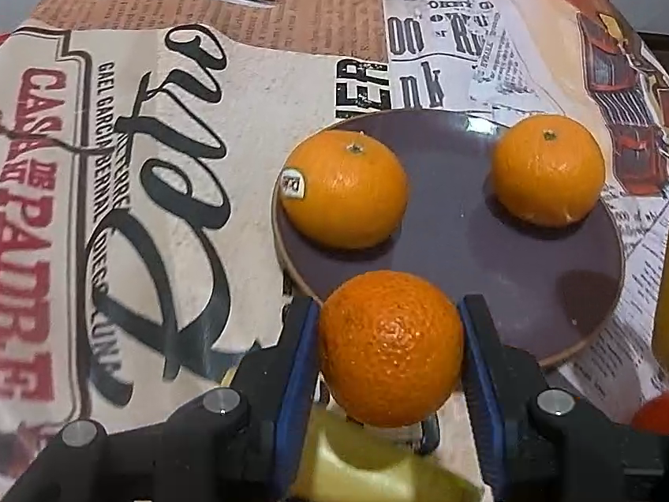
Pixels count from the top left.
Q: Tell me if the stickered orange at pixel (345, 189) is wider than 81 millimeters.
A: No.
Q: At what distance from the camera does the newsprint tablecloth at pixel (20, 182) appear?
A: Roughly 22.0 centimeters.
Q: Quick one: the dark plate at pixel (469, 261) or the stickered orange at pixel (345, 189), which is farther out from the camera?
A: It would be the dark plate.
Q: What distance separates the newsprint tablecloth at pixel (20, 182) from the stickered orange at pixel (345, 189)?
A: 19.3 centimeters
